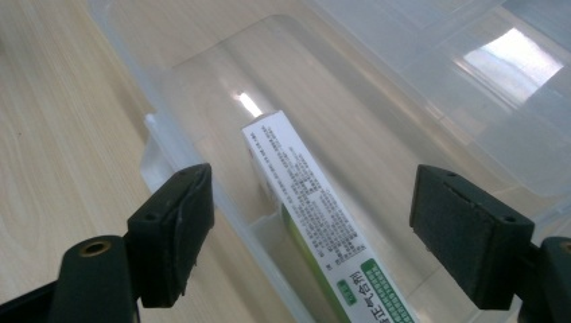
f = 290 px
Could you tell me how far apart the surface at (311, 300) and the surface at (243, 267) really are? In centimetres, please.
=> 6.0
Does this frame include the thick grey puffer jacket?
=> No.
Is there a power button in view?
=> No.
